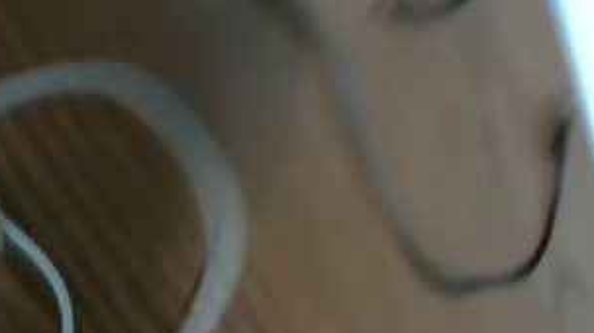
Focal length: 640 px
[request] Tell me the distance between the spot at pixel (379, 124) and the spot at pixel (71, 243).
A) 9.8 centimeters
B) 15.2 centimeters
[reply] B) 15.2 centimeters
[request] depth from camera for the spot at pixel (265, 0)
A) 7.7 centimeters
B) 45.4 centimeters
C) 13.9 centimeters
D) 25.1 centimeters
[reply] D) 25.1 centimeters
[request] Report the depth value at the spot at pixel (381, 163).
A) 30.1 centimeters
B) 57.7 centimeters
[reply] A) 30.1 centimeters
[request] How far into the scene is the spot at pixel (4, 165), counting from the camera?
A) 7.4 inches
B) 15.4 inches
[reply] A) 7.4 inches
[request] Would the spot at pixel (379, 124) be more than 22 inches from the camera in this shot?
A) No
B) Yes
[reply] A) No
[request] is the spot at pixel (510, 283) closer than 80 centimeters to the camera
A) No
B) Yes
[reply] B) Yes
